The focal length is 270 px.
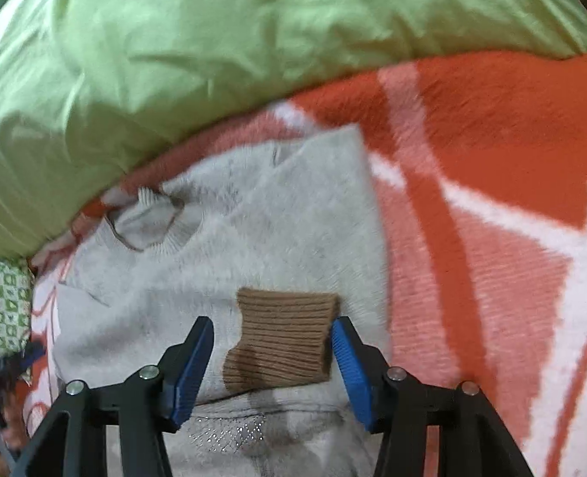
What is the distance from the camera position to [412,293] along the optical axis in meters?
0.151

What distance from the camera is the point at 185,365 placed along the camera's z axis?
0.264ft

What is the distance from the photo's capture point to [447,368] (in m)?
0.123

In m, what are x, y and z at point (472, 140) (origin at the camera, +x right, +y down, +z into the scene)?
(0.142, -0.079, 0.163)

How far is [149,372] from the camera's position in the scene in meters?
0.071

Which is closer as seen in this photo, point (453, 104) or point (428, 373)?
point (428, 373)

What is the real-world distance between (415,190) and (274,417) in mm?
180

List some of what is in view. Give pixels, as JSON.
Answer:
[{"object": "grey sweater", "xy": [232, 246]}]

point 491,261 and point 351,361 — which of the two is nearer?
point 351,361

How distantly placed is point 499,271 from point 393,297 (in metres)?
0.076

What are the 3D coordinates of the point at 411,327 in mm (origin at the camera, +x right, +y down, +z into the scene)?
(73, 53, 142)

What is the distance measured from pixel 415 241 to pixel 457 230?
0.102 feet

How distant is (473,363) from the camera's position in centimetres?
11.8

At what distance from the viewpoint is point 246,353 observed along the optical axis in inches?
5.88

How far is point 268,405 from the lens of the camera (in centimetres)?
13.6

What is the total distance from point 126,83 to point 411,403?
10.88 inches

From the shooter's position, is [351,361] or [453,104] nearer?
[351,361]

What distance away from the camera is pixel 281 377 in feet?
0.445
